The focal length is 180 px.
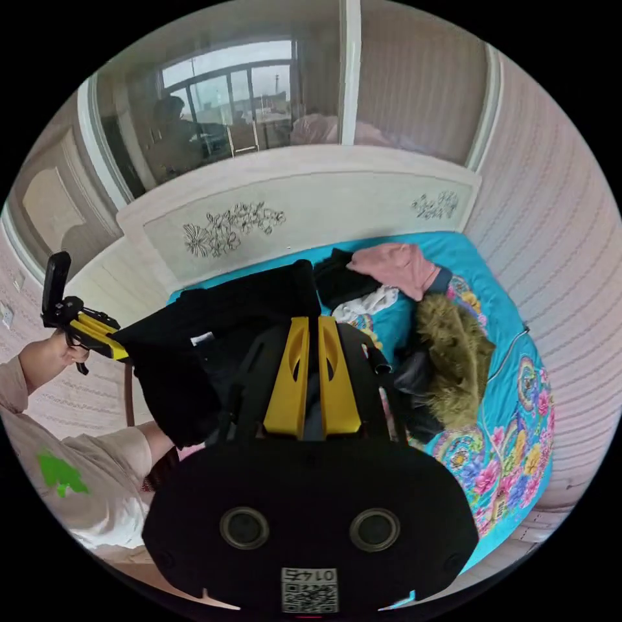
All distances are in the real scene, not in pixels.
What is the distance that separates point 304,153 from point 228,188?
13.62 inches

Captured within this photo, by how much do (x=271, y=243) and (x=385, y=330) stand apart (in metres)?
0.703

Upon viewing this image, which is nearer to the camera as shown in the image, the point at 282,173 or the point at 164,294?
the point at 282,173

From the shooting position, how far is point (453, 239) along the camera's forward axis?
1.019 metres

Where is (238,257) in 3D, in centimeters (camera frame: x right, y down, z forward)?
(-36.7, -31.5, 88.6)

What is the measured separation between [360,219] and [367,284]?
1.308ft

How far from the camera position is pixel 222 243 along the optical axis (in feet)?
2.602

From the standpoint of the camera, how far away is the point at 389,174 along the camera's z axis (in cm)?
67.8

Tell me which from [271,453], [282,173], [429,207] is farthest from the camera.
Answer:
[429,207]

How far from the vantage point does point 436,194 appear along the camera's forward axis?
0.790 m

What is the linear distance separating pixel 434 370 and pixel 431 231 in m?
1.018

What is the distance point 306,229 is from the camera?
867 millimetres

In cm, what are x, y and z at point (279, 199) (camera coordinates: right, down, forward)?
(-12.6, -52.1, 70.6)

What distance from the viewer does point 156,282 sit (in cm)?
82.8

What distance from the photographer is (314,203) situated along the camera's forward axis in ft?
2.492

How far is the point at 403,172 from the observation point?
669 millimetres

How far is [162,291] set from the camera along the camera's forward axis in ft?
2.943

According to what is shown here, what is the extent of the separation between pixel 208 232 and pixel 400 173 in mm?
980

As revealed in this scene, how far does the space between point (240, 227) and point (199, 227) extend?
19.6 cm

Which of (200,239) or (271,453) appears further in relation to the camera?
(200,239)

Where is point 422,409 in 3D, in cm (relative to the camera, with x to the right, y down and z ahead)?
(41.4, 32.9, 53.2)

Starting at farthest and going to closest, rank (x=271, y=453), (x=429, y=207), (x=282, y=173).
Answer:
(x=429, y=207)
(x=282, y=173)
(x=271, y=453)

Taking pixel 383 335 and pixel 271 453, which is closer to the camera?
pixel 271 453
